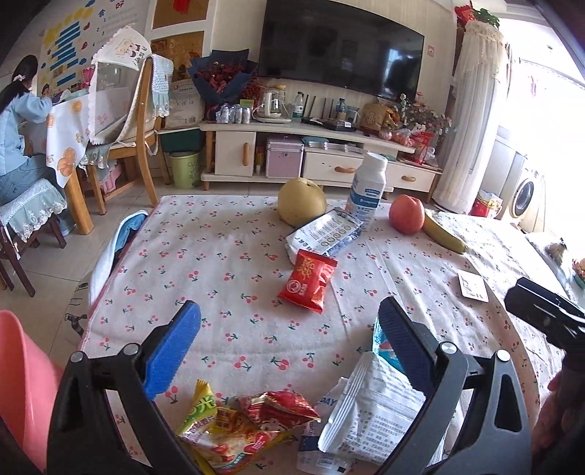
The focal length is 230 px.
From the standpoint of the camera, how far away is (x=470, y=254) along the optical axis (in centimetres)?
36.7

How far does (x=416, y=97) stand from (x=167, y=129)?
6.153 feet

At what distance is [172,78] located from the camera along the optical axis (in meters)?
1.089

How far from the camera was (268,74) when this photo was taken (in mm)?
1184

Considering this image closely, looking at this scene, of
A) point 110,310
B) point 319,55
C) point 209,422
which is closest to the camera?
point 209,422

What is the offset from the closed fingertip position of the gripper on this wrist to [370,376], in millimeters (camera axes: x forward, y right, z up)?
(17, 66, -77)

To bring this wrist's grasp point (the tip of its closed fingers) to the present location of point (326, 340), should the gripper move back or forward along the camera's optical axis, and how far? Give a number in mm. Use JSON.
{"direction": "forward", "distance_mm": 85}

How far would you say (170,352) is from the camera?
0.239 ft

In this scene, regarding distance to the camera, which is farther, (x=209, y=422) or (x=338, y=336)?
(x=338, y=336)

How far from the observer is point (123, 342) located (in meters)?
0.170

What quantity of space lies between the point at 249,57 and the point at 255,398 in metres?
1.647

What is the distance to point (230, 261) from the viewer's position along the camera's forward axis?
293mm

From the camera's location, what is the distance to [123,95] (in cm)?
74.8

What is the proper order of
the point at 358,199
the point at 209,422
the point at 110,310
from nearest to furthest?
the point at 209,422, the point at 110,310, the point at 358,199

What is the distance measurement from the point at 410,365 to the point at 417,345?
0.010 m

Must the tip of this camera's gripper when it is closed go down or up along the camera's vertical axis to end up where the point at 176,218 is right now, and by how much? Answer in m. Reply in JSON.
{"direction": "up", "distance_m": 0.070}

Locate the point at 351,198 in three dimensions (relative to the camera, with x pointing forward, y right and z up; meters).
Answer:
(0.371, 0.107, 0.069)

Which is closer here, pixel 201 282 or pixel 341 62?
pixel 201 282

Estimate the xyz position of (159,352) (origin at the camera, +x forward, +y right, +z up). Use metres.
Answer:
(0.065, -0.048, -0.042)

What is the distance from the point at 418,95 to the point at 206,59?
1607 millimetres

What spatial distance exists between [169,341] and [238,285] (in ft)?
0.623

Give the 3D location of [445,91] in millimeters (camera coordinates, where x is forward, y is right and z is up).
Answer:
(1278, 1370, 1297)

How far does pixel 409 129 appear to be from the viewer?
1370 millimetres

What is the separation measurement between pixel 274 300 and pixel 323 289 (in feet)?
0.204

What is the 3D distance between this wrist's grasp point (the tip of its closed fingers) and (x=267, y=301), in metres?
0.127

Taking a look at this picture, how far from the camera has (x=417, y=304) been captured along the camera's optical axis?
0.855 feet
